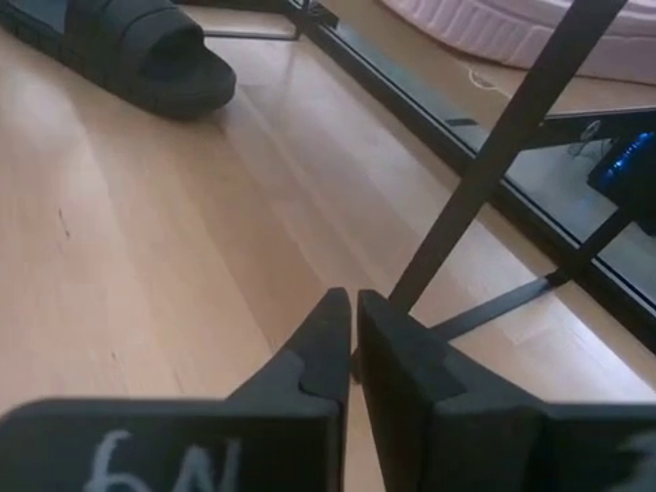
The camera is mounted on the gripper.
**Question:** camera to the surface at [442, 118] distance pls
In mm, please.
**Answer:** 435 mm

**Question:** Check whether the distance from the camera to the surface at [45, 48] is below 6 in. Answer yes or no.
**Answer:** No

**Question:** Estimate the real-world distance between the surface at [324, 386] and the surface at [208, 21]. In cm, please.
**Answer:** 53.3 cm

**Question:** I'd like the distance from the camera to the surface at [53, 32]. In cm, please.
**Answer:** 32.9 cm

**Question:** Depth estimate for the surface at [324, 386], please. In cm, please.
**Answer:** 6.1 cm

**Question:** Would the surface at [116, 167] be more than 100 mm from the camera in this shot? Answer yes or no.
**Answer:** Yes

